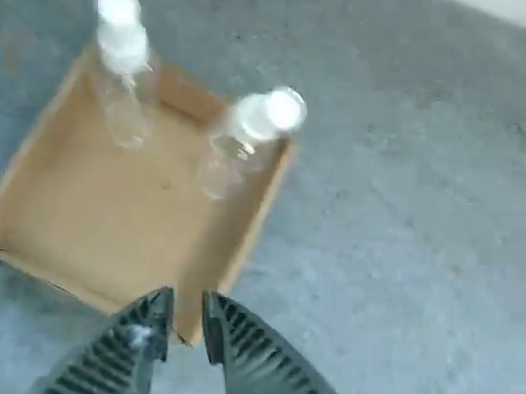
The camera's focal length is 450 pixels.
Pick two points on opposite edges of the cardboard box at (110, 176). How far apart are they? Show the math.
True span: about 15.3 cm
Opposite edges: (32, 130), (245, 258)
Span in the image = sqrt((245 - 32)^2 + (258 - 130)^2) = 249 px
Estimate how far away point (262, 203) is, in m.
0.29
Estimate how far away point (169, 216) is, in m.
0.32
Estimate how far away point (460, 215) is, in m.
0.35
